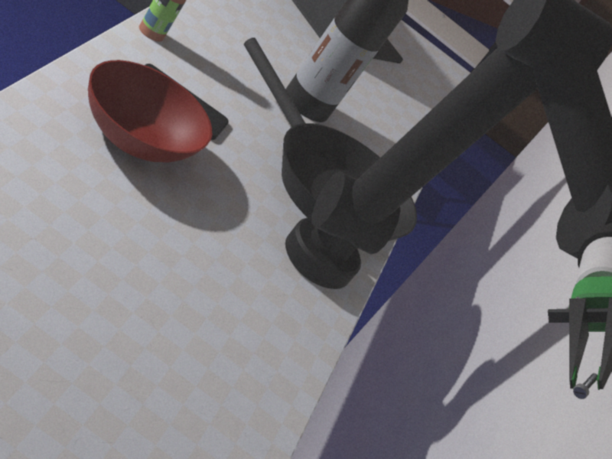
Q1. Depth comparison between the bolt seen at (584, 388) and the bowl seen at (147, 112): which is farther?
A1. the bowl

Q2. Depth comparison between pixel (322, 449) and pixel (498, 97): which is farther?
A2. pixel (322, 449)

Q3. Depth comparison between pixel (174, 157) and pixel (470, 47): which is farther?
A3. pixel (470, 47)

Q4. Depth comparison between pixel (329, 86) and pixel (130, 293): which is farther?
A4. pixel (329, 86)

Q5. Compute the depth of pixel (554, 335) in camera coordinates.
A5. 4.0 feet

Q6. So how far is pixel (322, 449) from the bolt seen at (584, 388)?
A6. 4.4 feet

